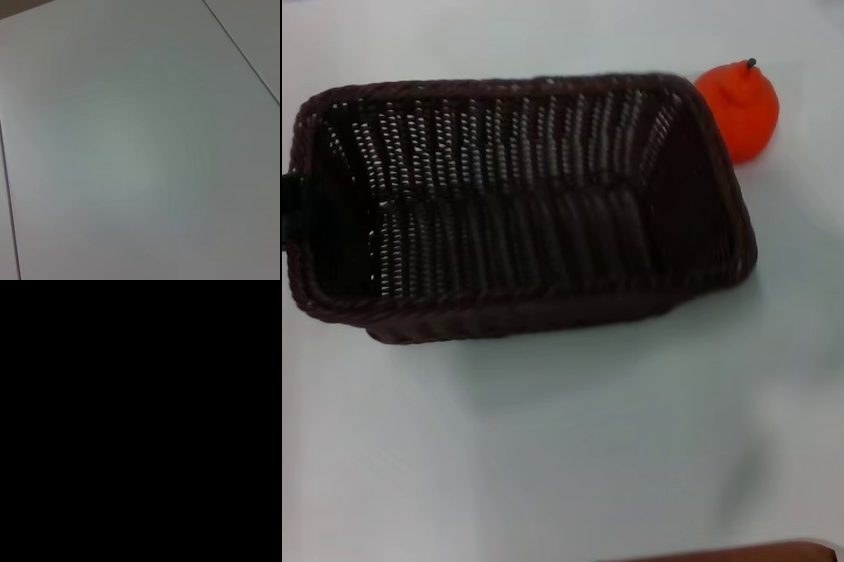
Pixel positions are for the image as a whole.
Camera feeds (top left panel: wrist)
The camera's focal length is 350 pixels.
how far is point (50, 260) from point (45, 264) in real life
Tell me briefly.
About 0.5cm apart.
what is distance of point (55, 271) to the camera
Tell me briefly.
It's roughly 29.3cm from the lens.
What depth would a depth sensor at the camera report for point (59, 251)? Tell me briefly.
The depth is 30.3cm.
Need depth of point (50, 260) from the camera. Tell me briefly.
29.9cm or so.
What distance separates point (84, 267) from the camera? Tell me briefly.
It's about 29.3cm away.
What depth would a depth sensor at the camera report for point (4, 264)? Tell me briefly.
I'd estimate 30.4cm.
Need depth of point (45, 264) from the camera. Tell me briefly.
29.8cm, roughly.
